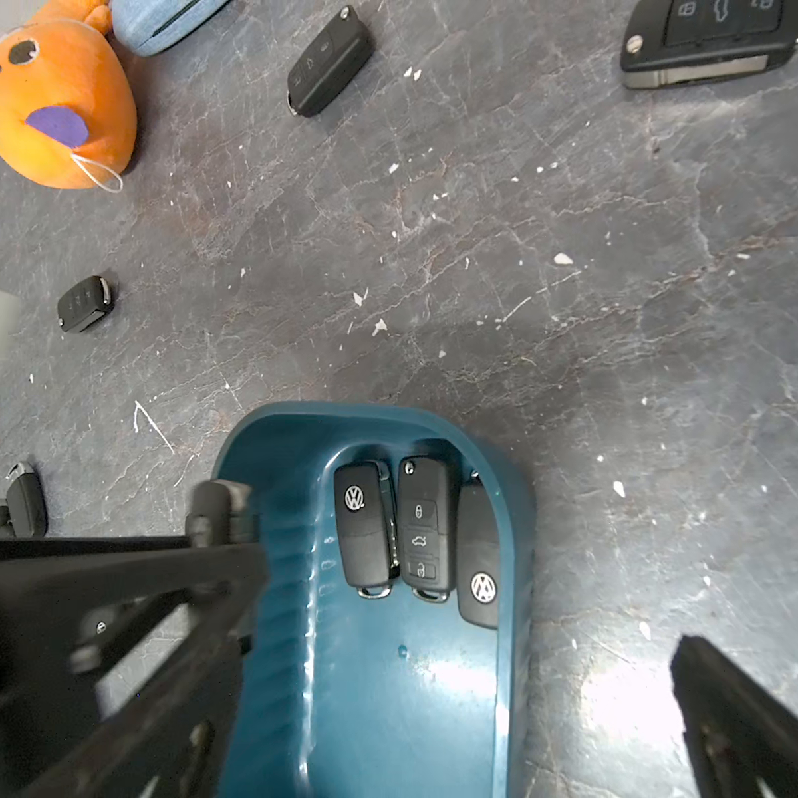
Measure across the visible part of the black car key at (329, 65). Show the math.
True size: about 3.3 cm
Opposite edges: (308, 47), (348, 82)
Size in the image = sqrt((348 - 308)^2 + (82 - 47)^2) = 53 px
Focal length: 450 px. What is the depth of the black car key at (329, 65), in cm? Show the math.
Depth = focal length * true size / size in the image = 450 * 3.3 / 53 = 28.0 cm
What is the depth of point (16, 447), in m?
0.476
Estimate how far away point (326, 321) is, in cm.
28.6
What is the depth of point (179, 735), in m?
0.074
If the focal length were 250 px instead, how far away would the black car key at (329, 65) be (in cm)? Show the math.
Depth = focal length * true size / size in the image = 250 * 3.3 / 53 = 15.6 cm
